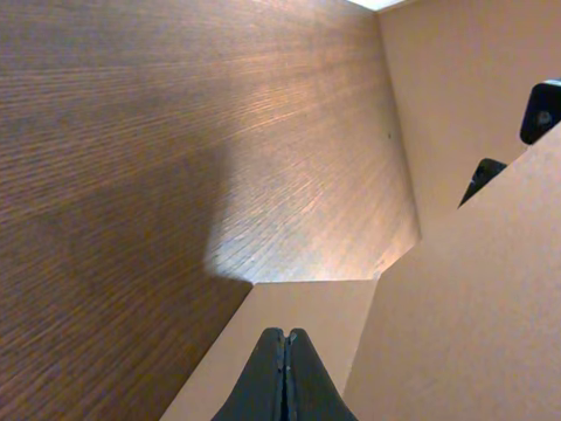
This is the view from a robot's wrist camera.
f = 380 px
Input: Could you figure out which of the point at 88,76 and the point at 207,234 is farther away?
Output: Of the point at 88,76 and the point at 207,234, the one with the larger depth is the point at 207,234.
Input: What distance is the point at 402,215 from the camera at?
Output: In this image, the depth of the point at 402,215 is roughly 76.9 cm.
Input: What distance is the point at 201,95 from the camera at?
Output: Measured from the camera, the point at 201,95 is 27.3 cm away.
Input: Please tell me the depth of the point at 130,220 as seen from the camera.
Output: The point at 130,220 has a depth from the camera of 20.9 cm.
